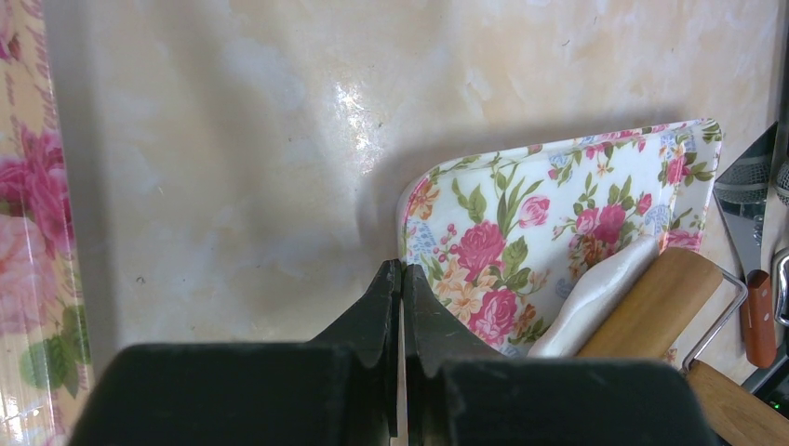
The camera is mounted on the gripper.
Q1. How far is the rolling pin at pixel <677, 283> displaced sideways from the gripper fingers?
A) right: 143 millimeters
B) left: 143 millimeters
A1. A)

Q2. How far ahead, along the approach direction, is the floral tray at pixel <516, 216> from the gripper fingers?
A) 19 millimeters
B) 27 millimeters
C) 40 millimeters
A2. C)

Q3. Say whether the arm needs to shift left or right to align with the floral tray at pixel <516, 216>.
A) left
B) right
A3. B)

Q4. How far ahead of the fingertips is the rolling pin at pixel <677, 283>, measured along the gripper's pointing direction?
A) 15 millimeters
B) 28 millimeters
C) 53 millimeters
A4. B)

